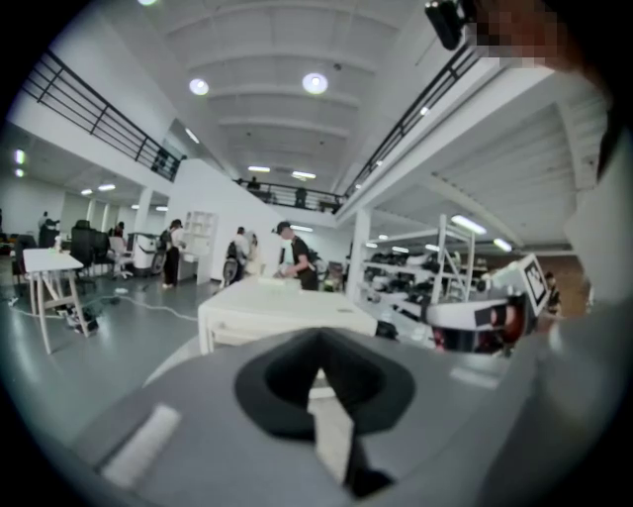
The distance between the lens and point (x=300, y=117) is three hundred fifty-eight centimetres.
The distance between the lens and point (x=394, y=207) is three hundred twenty-five centimetres.
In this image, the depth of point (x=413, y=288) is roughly one hundred seventy-six centimetres.
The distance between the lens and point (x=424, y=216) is three hundred twenty-eight centimetres.
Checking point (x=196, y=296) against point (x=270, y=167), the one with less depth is point (x=196, y=296).
